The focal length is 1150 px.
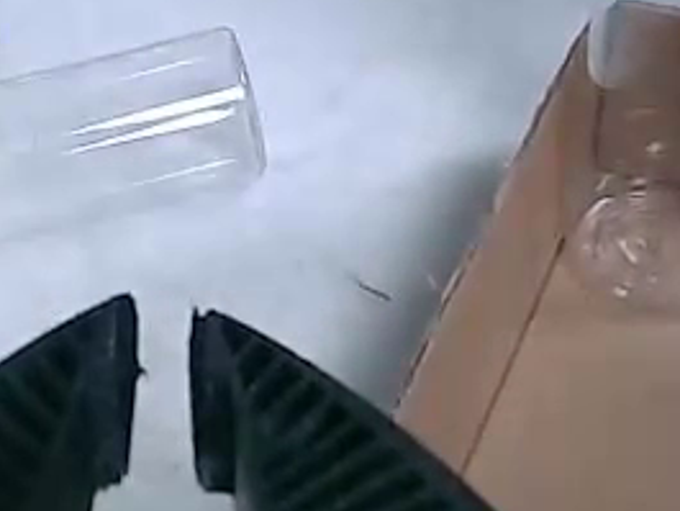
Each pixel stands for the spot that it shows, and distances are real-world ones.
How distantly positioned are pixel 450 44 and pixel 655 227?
0.350ft

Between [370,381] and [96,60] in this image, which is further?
[96,60]

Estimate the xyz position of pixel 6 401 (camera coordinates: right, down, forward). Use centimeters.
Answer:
(-3.4, 1.5, 11.5)

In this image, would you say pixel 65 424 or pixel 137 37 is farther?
pixel 137 37

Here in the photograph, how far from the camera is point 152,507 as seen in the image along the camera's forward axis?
249 millimetres

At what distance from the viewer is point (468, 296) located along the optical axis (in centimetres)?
22.9

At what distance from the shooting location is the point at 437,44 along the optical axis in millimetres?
355

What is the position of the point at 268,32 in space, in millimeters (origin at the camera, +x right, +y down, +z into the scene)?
(-23, -71, 363)

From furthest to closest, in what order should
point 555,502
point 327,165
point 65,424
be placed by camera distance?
point 327,165 > point 555,502 > point 65,424

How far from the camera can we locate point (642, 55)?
9.16 inches

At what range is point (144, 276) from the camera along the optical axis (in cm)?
29.4

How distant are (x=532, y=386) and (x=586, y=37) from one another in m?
0.079

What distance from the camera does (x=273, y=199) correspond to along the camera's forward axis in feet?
1.023

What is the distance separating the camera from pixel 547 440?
0.253 metres

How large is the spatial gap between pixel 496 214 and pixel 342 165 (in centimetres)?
9.0

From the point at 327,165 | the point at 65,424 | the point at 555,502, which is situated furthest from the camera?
the point at 327,165

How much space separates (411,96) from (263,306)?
0.292ft

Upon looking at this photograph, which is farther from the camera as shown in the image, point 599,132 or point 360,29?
point 360,29

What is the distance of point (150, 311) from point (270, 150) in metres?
0.065

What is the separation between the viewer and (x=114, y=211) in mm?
310

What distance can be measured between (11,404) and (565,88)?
0.593ft

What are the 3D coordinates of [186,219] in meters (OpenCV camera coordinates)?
(-0.041, -0.009, 0.307)

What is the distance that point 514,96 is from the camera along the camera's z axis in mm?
337
